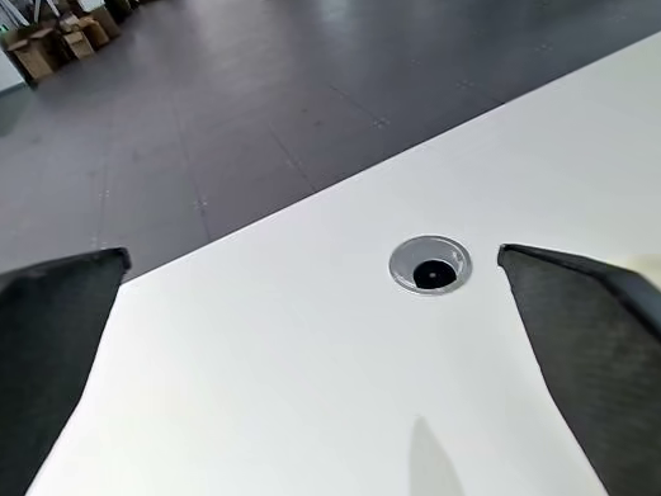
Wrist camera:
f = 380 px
1. which is nearer, the surface at (316, 348) or the surface at (546, 264)
the surface at (546, 264)
2. What's the depth of the surface at (602, 367) in this frame? No need to be exact.
60 mm
3. i need the depth for the surface at (481, 336)
No need to be exact.
247 mm
4. Is the distance from the camera to the surface at (31, 273) smaller than the distance from the camera to the surface at (335, 462)?
yes
5. What's the range from the camera to the surface at (302, 390)? No need to be exact.
254 mm
6. Please give distance of the surface at (335, 462) from the surface at (31, 273). No need to be exact.
196 mm
